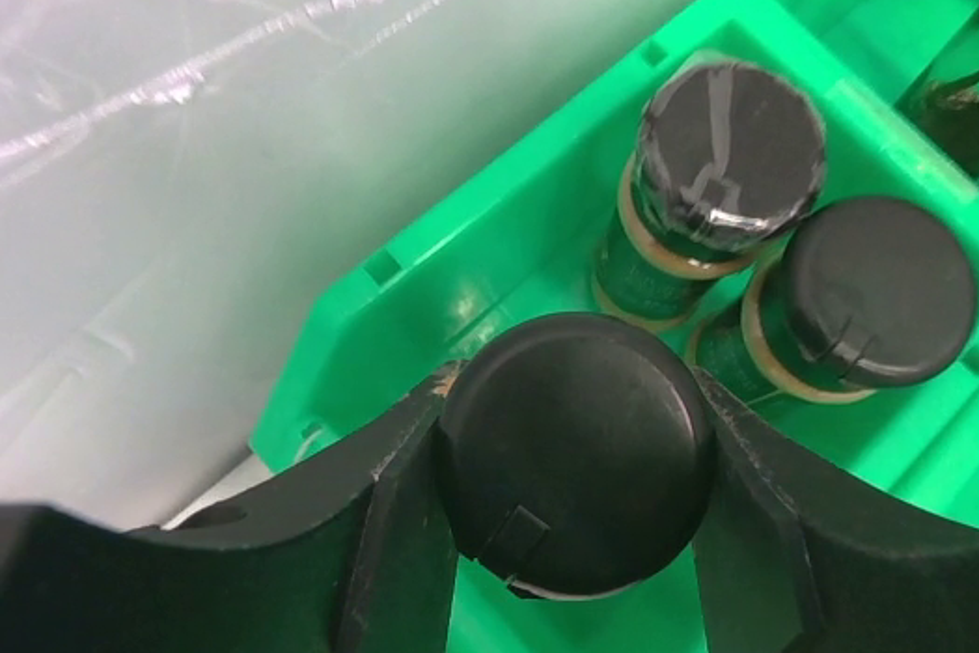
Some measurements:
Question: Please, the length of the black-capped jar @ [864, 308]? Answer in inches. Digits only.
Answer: 2.1

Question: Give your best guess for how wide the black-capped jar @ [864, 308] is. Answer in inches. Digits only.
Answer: 1.4

